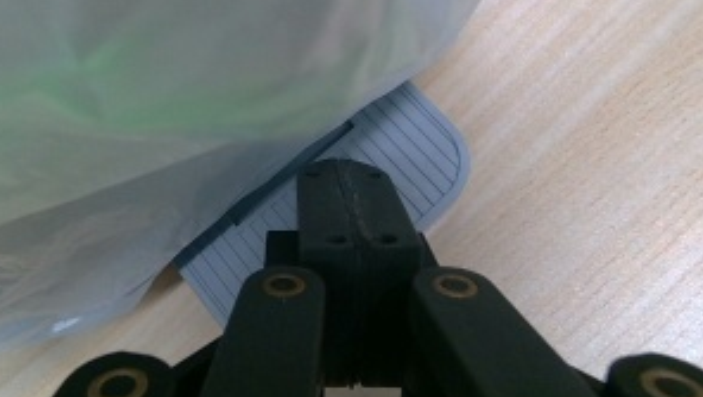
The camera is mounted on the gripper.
Depth check: is the point at (376,372) in front of the point at (248,219) from the camera's point of view?
[A] Yes [B] No
[A] Yes

In the actual world, the point at (490,255) is how far from the point at (248,219)?
[A] 0.112 meters [B] 0.054 meters [C] 0.232 meters [D] 0.026 meters
[B] 0.054 meters

The point at (694,188) is how far from the camera?
[A] 0.059 meters [B] 0.083 meters [C] 0.117 meters
[C] 0.117 meters

